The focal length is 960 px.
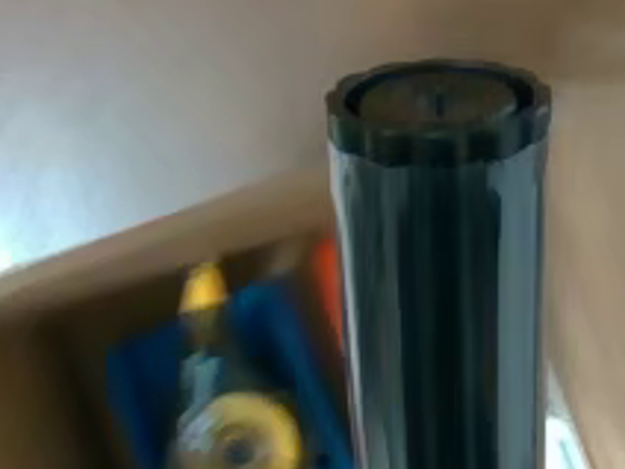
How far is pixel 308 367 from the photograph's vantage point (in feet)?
0.850

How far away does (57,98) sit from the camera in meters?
0.292

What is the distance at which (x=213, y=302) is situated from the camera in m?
0.245

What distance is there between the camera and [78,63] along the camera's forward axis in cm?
29.2

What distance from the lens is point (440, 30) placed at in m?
0.280

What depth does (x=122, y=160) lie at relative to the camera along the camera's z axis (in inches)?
11.41

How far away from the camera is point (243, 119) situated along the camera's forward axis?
0.940 ft
